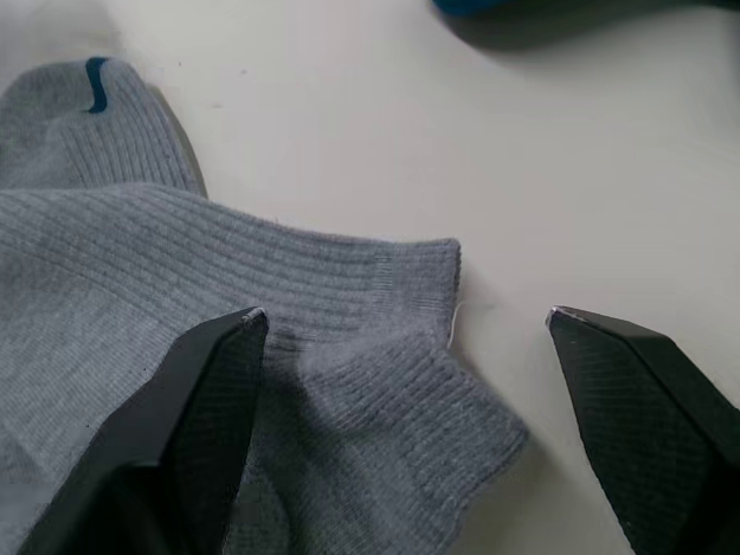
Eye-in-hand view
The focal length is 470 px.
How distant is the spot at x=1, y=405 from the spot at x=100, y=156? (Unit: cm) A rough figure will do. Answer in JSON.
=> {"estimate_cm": 8}
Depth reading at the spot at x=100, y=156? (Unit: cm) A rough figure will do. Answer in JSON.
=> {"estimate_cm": 15}
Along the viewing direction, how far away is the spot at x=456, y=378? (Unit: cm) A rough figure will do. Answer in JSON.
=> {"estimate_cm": 9}
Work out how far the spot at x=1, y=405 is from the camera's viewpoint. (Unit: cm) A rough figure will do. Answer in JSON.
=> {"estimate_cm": 10}
